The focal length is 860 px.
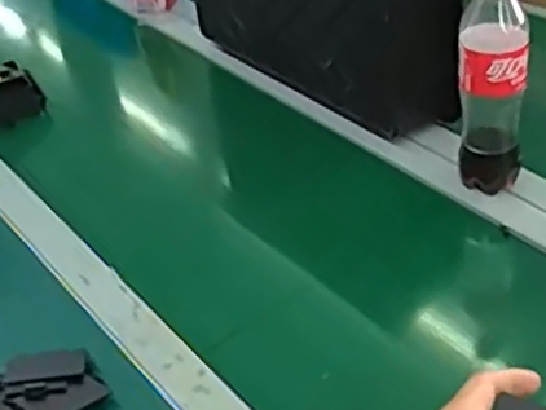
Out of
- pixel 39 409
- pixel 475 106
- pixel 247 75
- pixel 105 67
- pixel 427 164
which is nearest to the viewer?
pixel 39 409

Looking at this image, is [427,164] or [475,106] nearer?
[475,106]

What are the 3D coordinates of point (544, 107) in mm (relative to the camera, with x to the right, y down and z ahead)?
(322, -115, 1000)

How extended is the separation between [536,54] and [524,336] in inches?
12.85

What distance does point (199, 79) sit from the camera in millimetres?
1317

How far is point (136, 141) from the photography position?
1611mm

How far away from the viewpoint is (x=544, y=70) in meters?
0.990

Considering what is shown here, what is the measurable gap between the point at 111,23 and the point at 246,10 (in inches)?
19.83

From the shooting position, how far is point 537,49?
0.984 metres

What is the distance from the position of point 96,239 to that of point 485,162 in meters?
0.951

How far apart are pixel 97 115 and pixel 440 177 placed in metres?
0.860

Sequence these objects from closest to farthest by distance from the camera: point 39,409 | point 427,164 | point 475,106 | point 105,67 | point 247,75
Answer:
point 39,409 → point 475,106 → point 427,164 → point 247,75 → point 105,67

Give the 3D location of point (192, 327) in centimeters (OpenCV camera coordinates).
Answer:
(-14.3, 21.8, 157.5)

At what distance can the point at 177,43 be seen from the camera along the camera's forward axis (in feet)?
4.177

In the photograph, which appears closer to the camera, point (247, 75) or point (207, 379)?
point (207, 379)

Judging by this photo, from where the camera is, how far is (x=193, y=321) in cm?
157.1

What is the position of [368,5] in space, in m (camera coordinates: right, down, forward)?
(0.096, -0.201, 0.851)

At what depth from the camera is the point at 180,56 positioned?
129.4 centimetres

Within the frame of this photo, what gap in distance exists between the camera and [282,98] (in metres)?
1.126

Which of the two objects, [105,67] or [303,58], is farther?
[105,67]

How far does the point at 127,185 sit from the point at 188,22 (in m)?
0.447

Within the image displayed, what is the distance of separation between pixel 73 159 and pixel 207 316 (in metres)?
0.385

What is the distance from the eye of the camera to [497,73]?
763 mm
